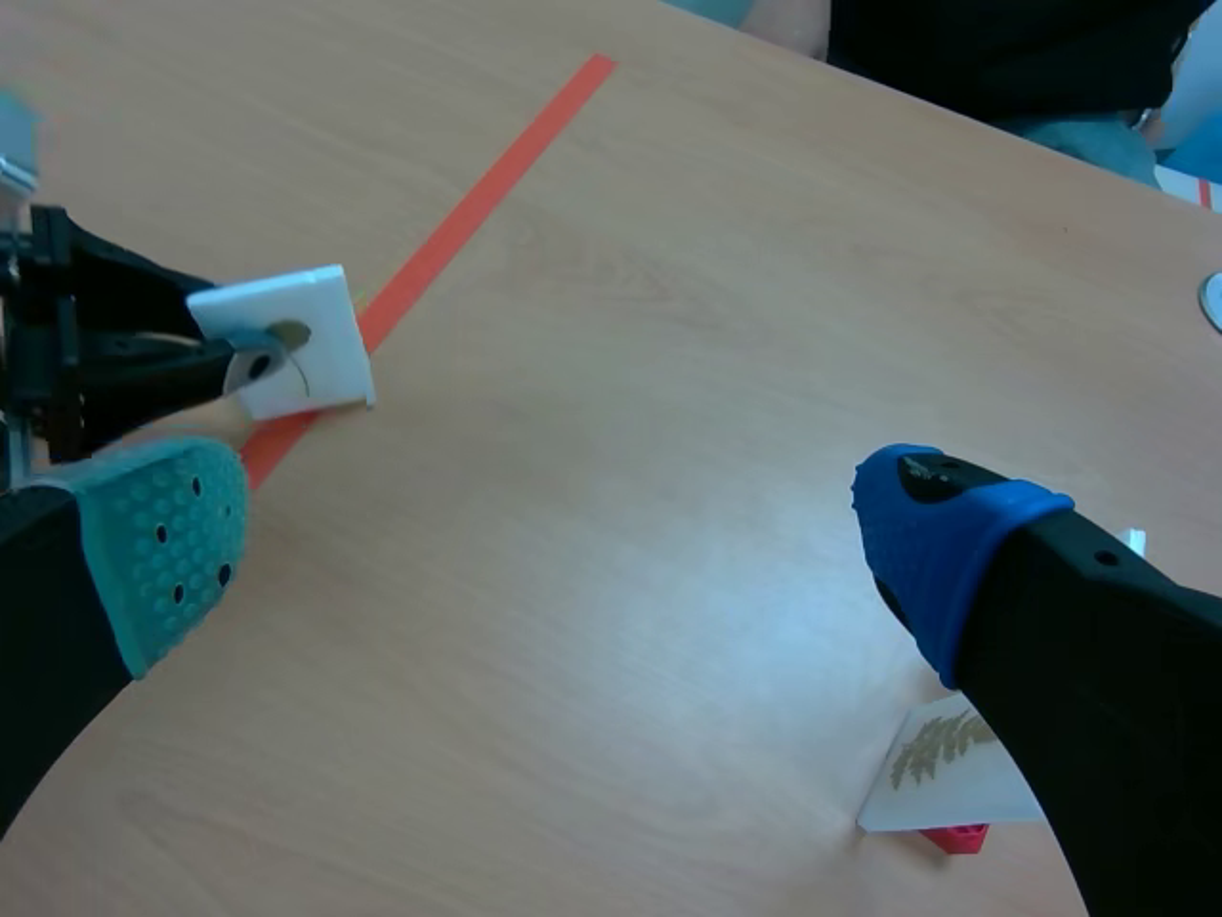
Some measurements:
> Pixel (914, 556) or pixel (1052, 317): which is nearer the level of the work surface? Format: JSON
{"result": "pixel (1052, 317)"}
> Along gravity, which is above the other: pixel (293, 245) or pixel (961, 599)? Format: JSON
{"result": "pixel (961, 599)"}
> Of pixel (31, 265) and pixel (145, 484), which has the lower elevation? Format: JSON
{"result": "pixel (31, 265)"}
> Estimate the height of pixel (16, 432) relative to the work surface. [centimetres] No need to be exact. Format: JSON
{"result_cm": 11}
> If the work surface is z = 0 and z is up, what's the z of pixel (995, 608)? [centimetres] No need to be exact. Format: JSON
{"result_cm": 25}
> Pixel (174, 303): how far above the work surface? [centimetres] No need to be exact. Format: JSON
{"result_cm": 9}
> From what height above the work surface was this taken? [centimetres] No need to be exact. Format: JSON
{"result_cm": 33}
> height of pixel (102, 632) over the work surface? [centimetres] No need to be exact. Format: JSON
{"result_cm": 23}
